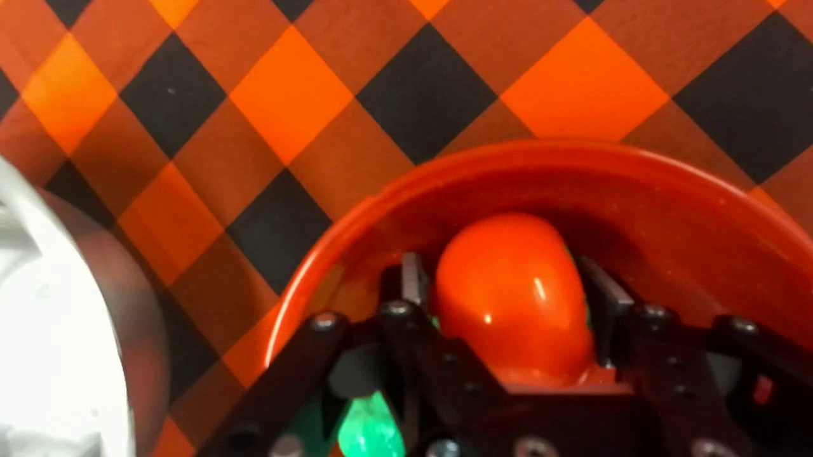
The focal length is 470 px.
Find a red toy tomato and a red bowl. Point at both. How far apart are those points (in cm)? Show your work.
Red toy tomato: pixel (512, 306), depth ≈ 13.1 cm
Red bowl: pixel (639, 230), depth ≈ 14.8 cm
Offset in the image plane ≈ 4.9 cm
Depth offset = 14.8 - 13.1 = 1.7 cm
Distance = sqrt(offset in the image plane^2 + depth offset^2) = sqrt(4.9^2 + 1.7^2) = 5.2 cm
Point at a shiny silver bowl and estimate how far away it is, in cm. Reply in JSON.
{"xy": [83, 337], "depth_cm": 13.1}
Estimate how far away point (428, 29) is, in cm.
17.3
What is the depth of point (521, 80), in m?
0.17
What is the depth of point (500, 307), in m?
0.13
